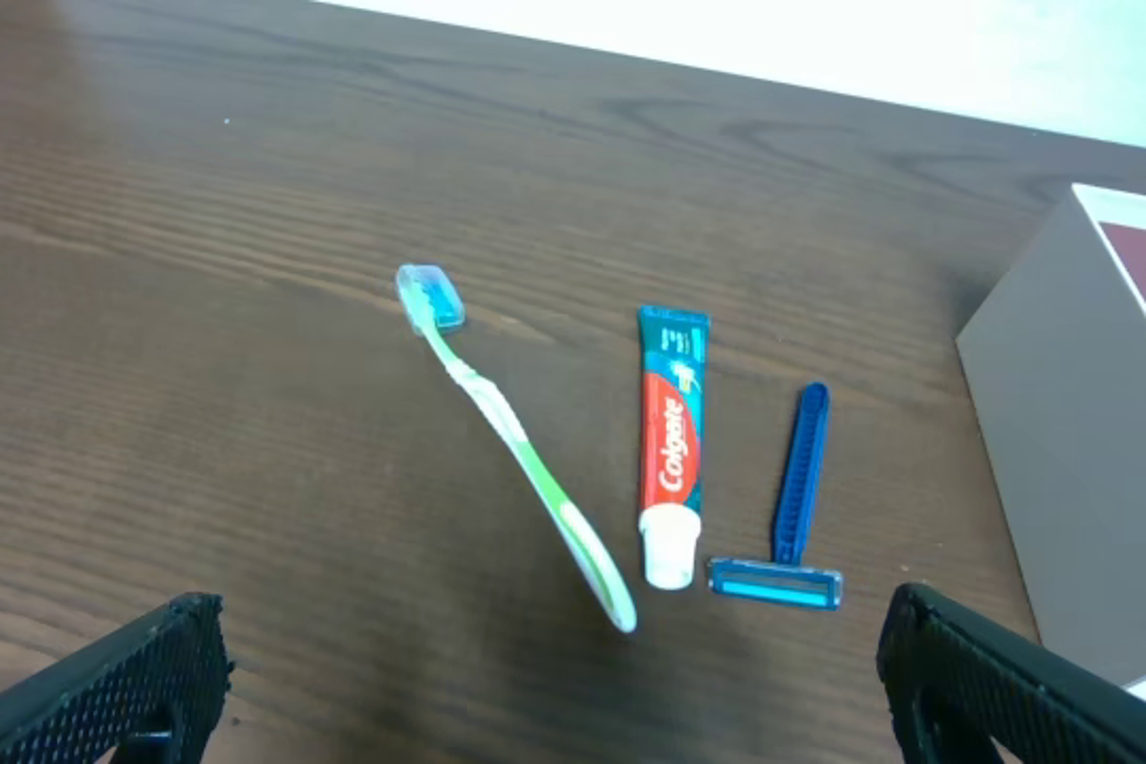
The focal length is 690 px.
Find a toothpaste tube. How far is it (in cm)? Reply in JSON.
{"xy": [673, 330], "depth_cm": 31.7}
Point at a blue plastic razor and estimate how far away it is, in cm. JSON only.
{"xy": [777, 582], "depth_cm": 24.2}
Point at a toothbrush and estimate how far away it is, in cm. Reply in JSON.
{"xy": [429, 296], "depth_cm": 31.8}
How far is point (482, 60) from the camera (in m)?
0.521
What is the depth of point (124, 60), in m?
0.469
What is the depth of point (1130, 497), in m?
0.215
